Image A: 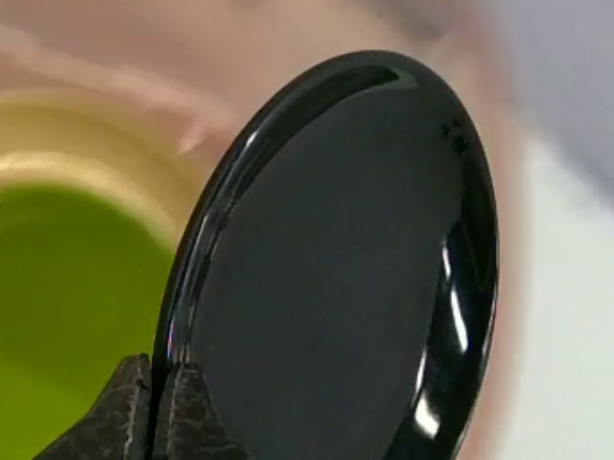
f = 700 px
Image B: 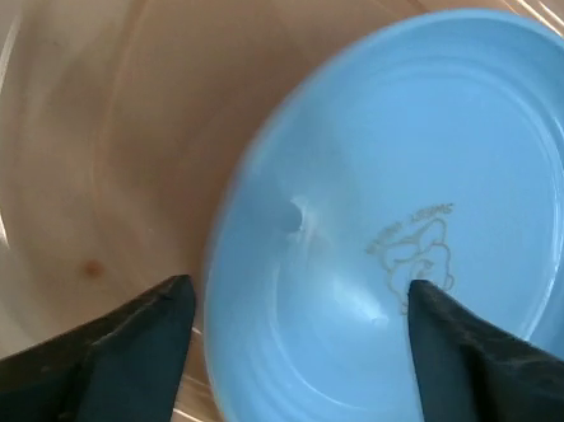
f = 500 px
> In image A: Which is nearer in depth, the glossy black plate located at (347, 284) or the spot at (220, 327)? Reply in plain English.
The closer one is the spot at (220, 327).
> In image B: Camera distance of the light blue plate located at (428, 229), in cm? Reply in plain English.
Close to 21.7 centimetres.
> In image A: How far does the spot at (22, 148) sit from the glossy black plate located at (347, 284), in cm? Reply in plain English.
Best guess: 17.8 centimetres.
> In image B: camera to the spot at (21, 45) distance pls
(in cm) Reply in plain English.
The depth is 19.3 centimetres.
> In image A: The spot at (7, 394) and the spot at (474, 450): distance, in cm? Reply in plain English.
Estimated: 34.5 centimetres.
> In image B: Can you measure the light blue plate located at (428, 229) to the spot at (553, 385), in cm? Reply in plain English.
I'd say 15.5 centimetres.
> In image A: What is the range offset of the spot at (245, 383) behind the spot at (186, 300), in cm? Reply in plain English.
The spot at (245, 383) sits 3.2 centimetres further back.
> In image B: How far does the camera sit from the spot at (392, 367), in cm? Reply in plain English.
Looks like 21.6 centimetres.
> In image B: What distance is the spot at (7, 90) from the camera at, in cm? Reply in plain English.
Its depth is about 19.3 centimetres.
